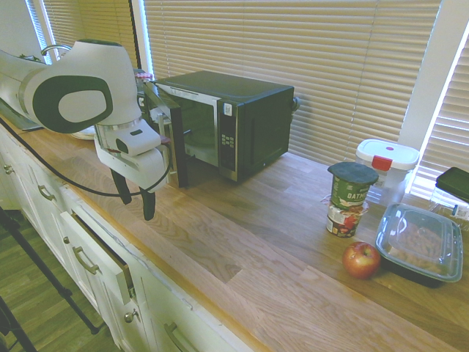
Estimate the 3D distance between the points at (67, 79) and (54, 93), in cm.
2.7
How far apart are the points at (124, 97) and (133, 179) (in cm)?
15.5
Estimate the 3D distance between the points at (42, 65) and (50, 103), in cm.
8.8
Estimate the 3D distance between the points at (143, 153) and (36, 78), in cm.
18.6
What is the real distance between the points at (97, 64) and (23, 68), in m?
0.112
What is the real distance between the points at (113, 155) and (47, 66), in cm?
19.7
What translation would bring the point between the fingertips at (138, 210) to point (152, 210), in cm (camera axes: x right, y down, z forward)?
4.0, -0.5, -3.8
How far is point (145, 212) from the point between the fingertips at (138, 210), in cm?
5.7
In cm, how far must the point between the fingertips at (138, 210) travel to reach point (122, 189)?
5.9
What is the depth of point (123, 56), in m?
0.470
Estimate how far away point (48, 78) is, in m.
0.399
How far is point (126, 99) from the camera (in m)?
0.494
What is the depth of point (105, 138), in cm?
51.5
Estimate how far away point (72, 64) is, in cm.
42.5
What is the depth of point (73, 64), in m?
0.426
